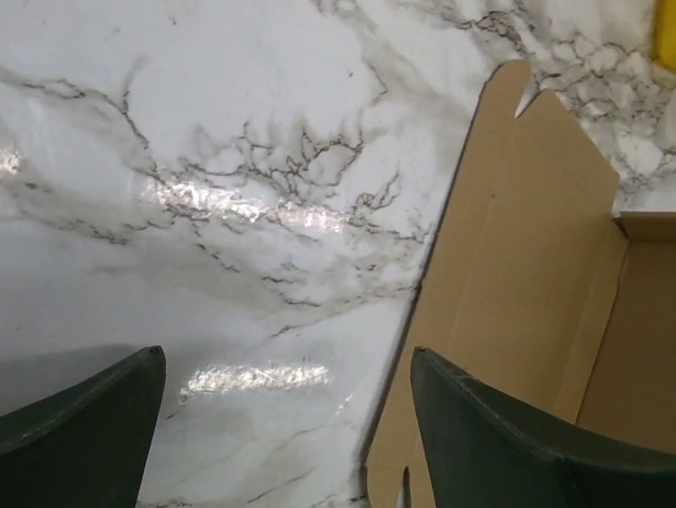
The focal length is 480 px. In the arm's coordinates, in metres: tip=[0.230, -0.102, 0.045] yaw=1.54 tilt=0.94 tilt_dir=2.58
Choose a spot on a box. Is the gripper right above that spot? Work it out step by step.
Box: at (559, 299)
Where the gripper would land: (235, 342)
Gap right in the picture ≈ 0.227 m
Gap up in the picture ≈ 0.002 m
Picture right, in the arm's axes = (cos(yaw), sin(yaw)) = (cos(1.54), sin(1.54)) = (0.031, 1.000)
Picture up, in the arm's axes = (-sin(yaw), cos(yaw)) = (-1.000, 0.031)
Move = gap right × picture right + gap up × picture up = 0.227 × (0.031, 1.000) + 0.002 × (-1.000, 0.031) = (0.005, 0.227) m
New position = tip + move = (0.230, -0.102) + (0.005, 0.227) = (0.235, 0.125) m
Distance to move = √(0.005² + 0.227²) = 0.227 m
Lined up (within 0.02 m)? 0.227 ≥ 0.02, so no
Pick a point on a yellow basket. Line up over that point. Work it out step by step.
Yellow basket: at (672, 61)
Where the gripper would land: (235, 342)
Gap right in the picture ≈ 0.325 m
Gap up in the picture ≈ 0.162 m
Picture right, in the arm's axes = (cos(yaw), sin(yaw)) = (cos(1.54), sin(1.54)) = (0.031, 1.000)
Picture up, in the arm's axes = (-sin(yaw), cos(yaw)) = (-1.000, 0.031)
Move = gap right × picture right + gap up × picture up = 0.325 × (0.031, 1.000) + 0.162 × (-1.000, 0.031) = (-0.152, 0.330) m
New position = tip + move = (0.230, -0.102) + (-0.152, 0.330) = (0.078, 0.228) m
Distance to move = √((-0.152)² + 0.330²) = 0.363 m
Lined up to begin with (within 0.02 m)? 0.363 ≥ 0.02, so no
